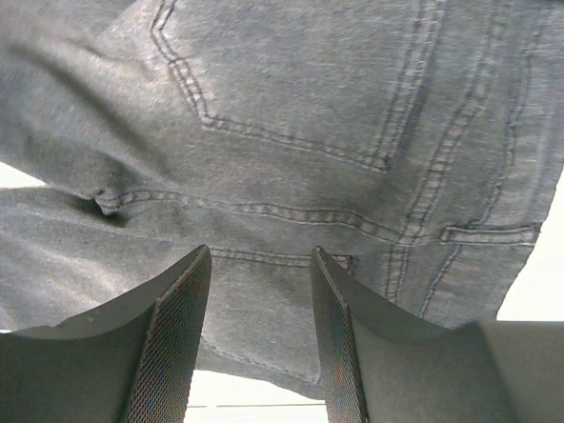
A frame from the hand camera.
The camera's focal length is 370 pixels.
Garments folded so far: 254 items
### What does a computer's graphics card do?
It processes and renders images for display on a screen.

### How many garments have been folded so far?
254 items

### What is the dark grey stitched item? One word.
Clothing

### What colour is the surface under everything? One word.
White

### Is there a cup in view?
No, there isn't.

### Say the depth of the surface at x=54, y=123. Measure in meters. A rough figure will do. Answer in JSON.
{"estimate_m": 0.25}

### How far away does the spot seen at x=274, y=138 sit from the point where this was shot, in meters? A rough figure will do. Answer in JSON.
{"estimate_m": 0.24}

